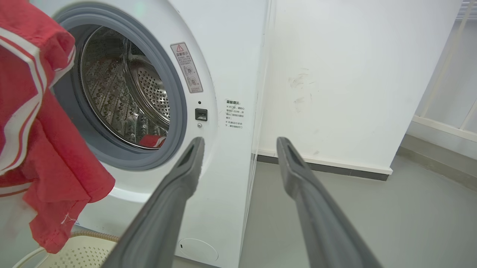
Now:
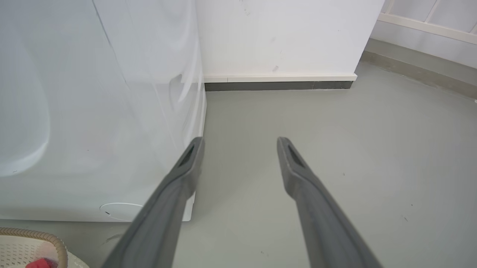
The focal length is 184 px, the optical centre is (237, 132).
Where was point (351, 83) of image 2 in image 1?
[387, 176]
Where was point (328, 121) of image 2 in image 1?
[363, 209]
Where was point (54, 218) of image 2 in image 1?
hidden
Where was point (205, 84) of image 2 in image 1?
[258, 156]
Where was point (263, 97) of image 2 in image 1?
hidden
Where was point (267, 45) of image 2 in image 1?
[312, 135]
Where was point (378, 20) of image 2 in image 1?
[414, 121]
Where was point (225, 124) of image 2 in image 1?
[269, 193]
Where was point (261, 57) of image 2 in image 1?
[306, 143]
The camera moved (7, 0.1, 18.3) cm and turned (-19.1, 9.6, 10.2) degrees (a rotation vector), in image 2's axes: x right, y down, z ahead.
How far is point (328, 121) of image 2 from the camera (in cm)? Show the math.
Same point in image 1: (363, 209)
Lens distortion: small
Without the rotation = (363, 209) rotated by (19.1, -9.6, -10.2) degrees = (321, 123)
Disparity in x = 321 - 328 = -7 px, too small to triangulate
Depth ≈ 71.2 cm
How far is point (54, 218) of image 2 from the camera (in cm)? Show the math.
Same point in image 1: hidden, so can't triangulate
Depth ≈ 39.1 cm
